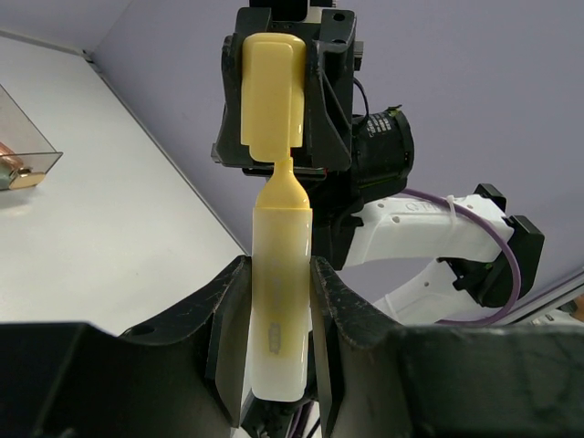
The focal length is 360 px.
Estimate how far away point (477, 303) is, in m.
0.423
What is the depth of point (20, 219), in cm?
41.2
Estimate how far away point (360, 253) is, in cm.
34.7
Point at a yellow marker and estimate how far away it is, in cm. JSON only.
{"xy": [275, 57], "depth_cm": 12.9}
